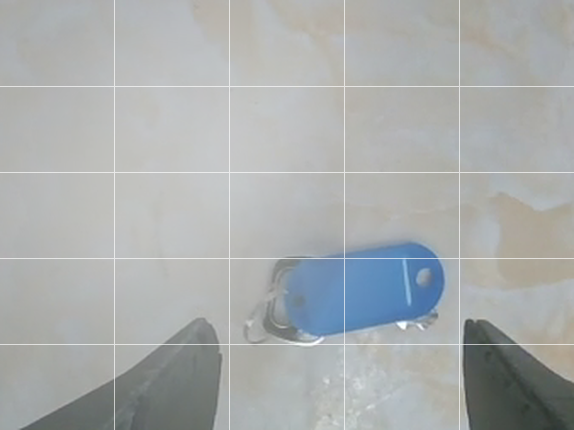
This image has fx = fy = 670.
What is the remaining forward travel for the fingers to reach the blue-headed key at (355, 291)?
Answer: 2.9 cm.
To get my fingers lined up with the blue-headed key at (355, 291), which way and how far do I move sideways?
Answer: Right by 0.4 cm.
